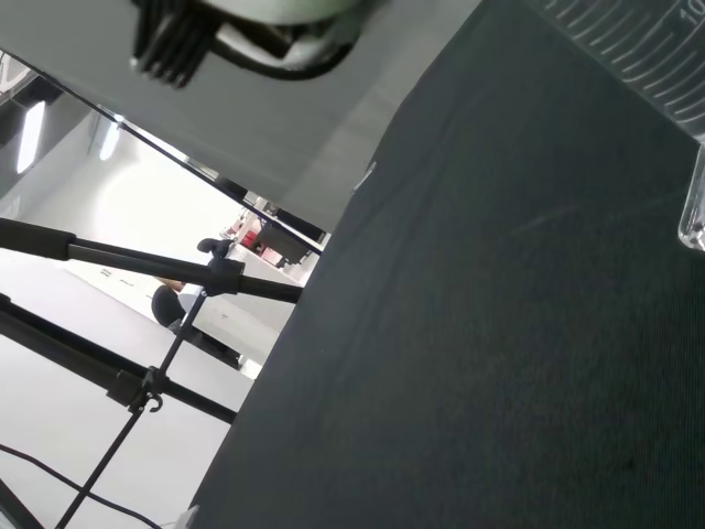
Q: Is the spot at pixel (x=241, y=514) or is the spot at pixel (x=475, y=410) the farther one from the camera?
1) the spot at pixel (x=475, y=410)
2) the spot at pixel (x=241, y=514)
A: 2
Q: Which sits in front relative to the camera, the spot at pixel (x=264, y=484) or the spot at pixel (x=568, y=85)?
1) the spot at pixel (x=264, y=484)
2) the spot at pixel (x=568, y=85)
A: 2
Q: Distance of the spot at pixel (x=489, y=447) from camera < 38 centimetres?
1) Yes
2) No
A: 1
